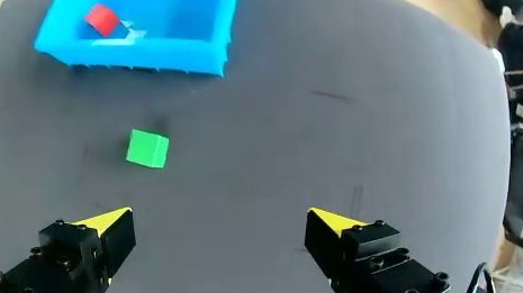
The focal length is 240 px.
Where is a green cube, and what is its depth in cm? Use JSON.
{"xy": [146, 148], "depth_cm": 21.1}
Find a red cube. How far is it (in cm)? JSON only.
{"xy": [101, 19], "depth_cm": 24.0}
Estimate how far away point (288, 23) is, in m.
0.249
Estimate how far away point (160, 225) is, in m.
0.228
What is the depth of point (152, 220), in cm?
22.9
